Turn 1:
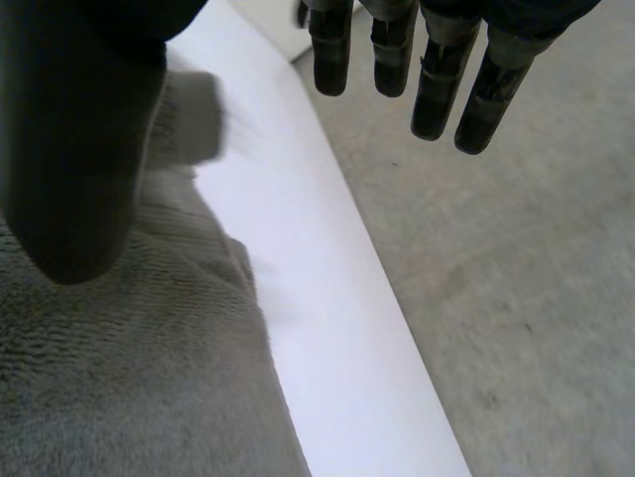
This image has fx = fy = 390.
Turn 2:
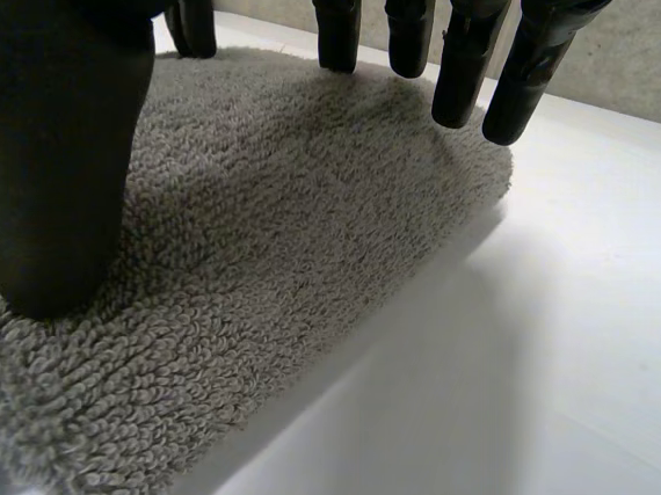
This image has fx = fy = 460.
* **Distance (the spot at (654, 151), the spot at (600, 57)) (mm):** 185
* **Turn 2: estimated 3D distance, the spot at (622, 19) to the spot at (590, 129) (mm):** 168
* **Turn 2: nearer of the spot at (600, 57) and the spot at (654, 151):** spot at (654, 151)
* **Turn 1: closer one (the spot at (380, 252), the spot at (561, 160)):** spot at (561, 160)
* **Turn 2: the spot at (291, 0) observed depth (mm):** 772
